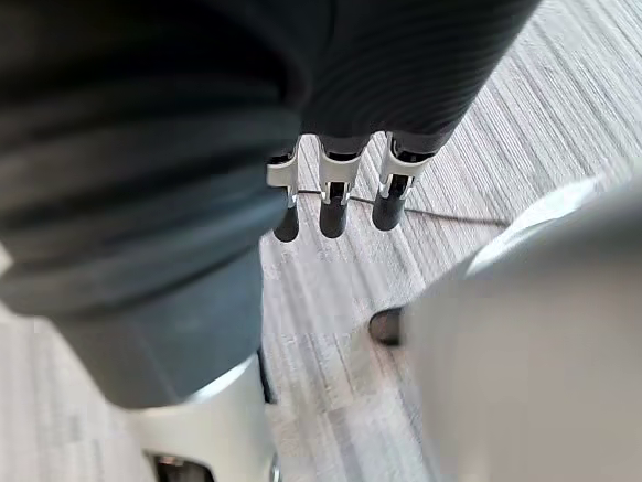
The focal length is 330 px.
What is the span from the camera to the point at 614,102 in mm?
540

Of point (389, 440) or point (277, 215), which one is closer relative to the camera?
point (277, 215)

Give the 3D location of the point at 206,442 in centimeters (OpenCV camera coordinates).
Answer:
(-2.3, 4.1, 6.5)

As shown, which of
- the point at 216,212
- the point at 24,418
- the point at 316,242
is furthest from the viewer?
the point at 24,418

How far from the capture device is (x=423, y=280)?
1.847ft

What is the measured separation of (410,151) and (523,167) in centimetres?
53.2

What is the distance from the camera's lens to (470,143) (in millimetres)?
598

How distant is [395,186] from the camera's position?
15.6 centimetres

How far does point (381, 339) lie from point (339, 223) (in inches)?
16.31

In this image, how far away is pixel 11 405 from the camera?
0.87 m

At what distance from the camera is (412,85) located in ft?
0.26

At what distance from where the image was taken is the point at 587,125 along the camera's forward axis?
0.55m

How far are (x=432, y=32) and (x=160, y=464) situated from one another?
0.10 m

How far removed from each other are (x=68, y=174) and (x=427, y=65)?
0.07 metres

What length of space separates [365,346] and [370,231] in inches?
8.04

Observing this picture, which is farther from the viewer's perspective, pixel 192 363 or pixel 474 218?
pixel 474 218

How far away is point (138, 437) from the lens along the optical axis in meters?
0.06

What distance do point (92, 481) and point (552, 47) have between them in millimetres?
1264

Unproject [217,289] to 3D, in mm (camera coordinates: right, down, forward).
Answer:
(-19, 9, 61)

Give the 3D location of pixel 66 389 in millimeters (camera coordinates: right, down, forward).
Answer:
(-640, 376, 796)

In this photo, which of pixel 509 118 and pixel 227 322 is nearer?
pixel 227 322

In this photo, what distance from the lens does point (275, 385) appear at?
602 mm

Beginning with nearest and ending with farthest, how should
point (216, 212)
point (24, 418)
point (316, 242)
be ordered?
point (216, 212), point (316, 242), point (24, 418)
